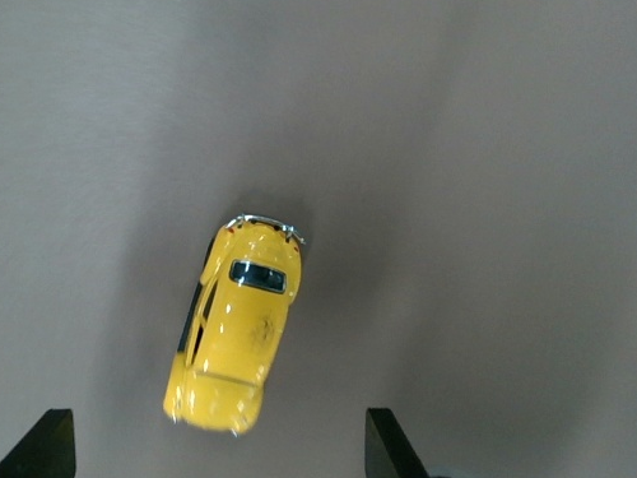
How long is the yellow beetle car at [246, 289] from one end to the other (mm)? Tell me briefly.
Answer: Roughly 99 mm.
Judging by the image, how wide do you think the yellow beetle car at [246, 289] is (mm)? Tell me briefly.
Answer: About 44 mm across.
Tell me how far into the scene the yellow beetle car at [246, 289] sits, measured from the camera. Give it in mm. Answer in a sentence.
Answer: That's 215 mm.
